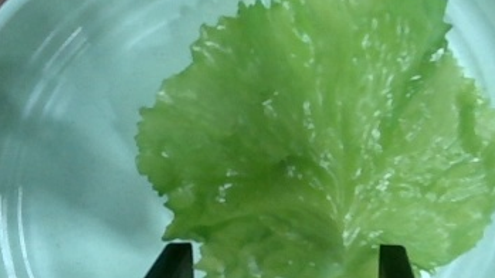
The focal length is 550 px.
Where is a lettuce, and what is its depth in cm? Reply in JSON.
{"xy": [324, 162], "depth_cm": 15.9}
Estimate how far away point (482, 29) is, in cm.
18.4
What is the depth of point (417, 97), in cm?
17.2
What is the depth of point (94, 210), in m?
0.161
